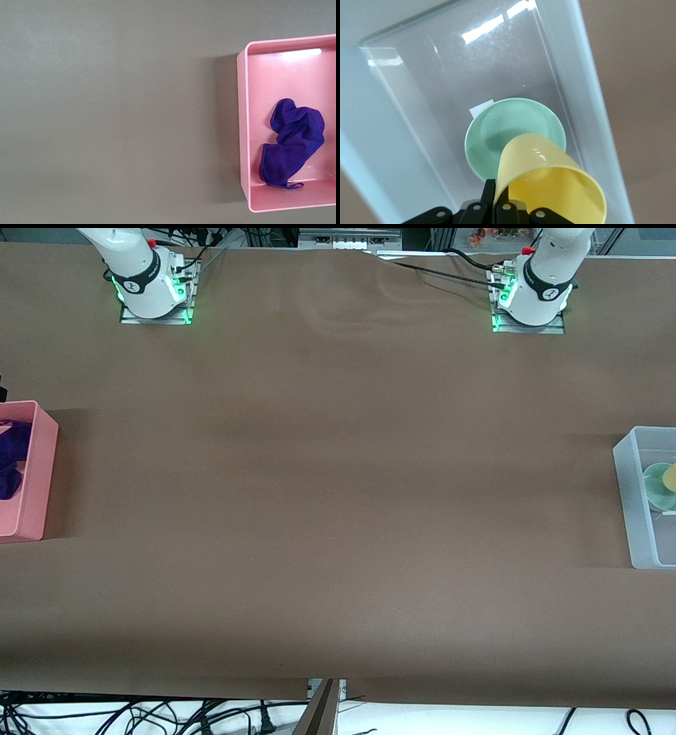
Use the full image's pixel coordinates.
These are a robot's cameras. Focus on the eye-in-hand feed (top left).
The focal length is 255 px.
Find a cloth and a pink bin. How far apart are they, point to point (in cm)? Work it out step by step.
Cloth: at (291, 141), depth ≈ 52.6 cm
Pink bin: at (246, 119), depth ≈ 46.8 cm
Difference in the image plane ≈ 11.8 cm
Depth difference = 52.6 − 46.8 = 5.8 cm
Total distance = √(difference in the image plane² + depth difference²) = √(11.8² + 5.8²) = 13.1 cm
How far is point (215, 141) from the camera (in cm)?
57.4
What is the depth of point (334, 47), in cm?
52.0
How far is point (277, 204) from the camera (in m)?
0.52
